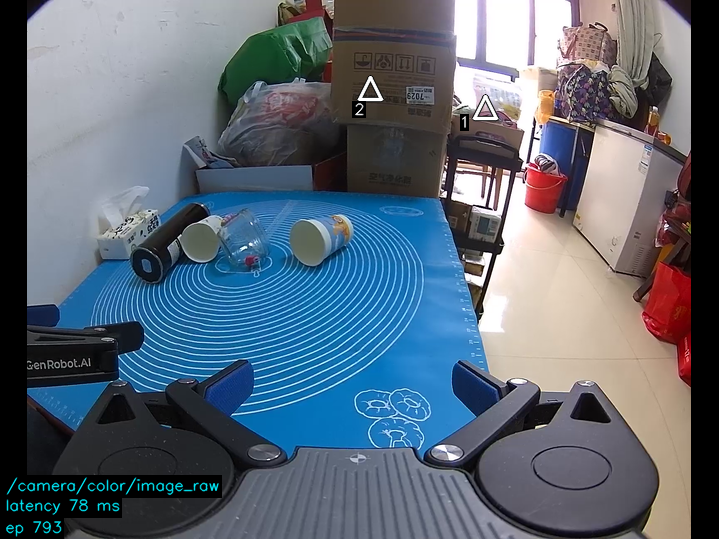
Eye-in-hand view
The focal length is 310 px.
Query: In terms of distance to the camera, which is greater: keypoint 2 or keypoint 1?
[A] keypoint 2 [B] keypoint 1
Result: B
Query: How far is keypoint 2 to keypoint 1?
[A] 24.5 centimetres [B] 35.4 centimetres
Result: B
